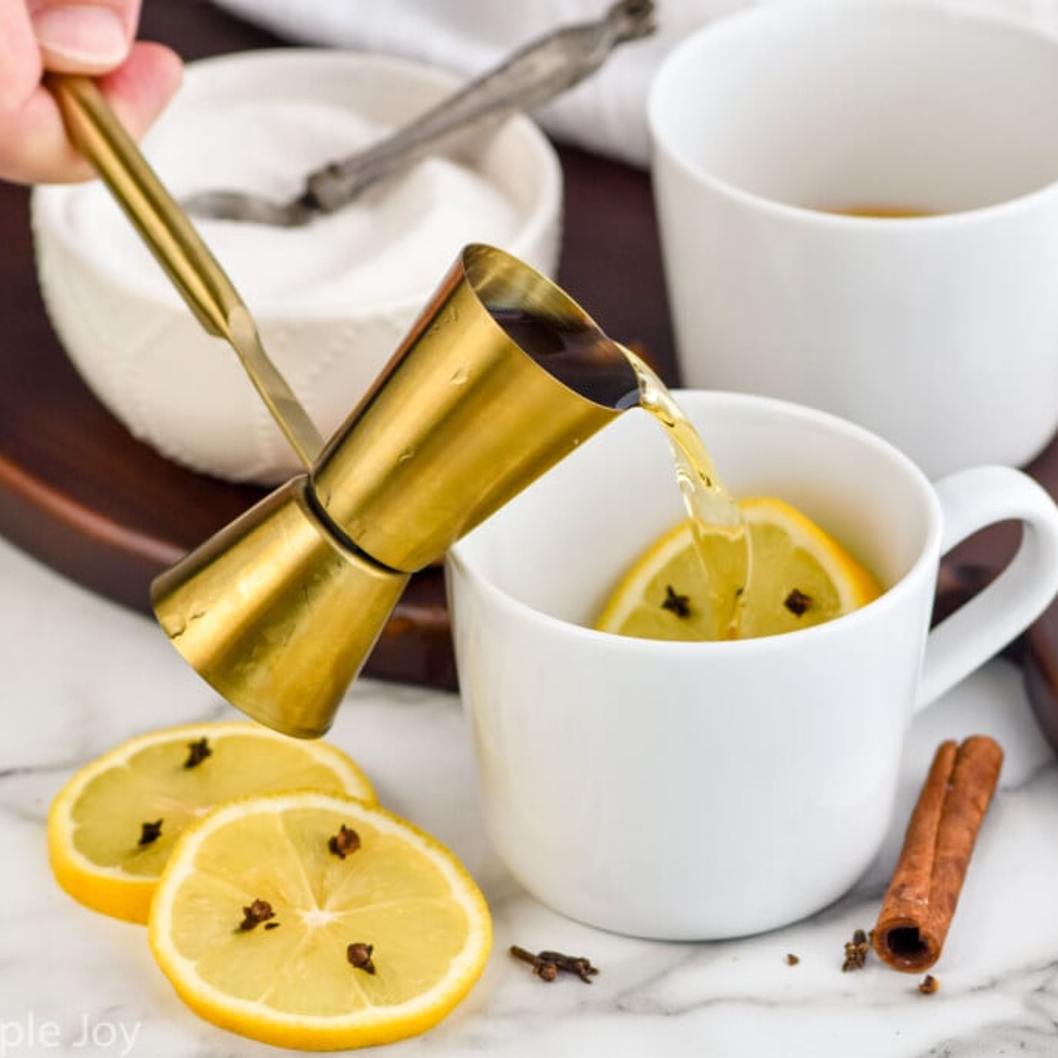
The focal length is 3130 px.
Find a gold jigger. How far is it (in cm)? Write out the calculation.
Position in the image: (395, 488)
Opposite edges: (209, 679), (570, 304)
Size in pixels = √((570 − 209)² + (679 − 304)²) = 521 px
True size ≈ 9.2 cm
Distance from the camera = focal length × true size ÷ size in pixels = 3130 × 9.2 ÷ 521 = 55.3 cm
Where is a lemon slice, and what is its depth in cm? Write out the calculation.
Position in the image: (315, 924)
Opposite edges: (154, 902), (490, 945)
Size in pixels = √((490 − 154)² + (945 − 902)²) = 339 px
True size ≈ 6.3 cm
Distance from the camera = focal length × true size ÷ size in pixels = 3130 × 6.3 ÷ 339 = 58.2 cm
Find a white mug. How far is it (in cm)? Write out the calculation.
Position in the image: (738, 714)
Opposite edges: (490, 834), (1018, 471)
Size in pixels = √((1018 − 490)² + (834 − 471)²) = 641 px
True size ≈ 11.9 cm
Distance from the camera = focal length × true size ÷ size in pixels = 3130 × 11.9 ÷ 641 = 58.1 cm
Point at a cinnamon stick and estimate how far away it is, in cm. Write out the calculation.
Position in the image: (936, 852)
Opposite edges: (897, 967), (978, 735)
Size in pixels = √((978 − 897)² + (967 − 735)²) = 246 px
True size ≈ 4.7 cm
Distance from the camera = focal length × true size ÷ size in pixels = 3130 × 4.7 ÷ 246 = 59.8 cm
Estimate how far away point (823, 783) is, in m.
0.576
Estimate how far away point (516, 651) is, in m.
0.563
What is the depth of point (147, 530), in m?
0.676
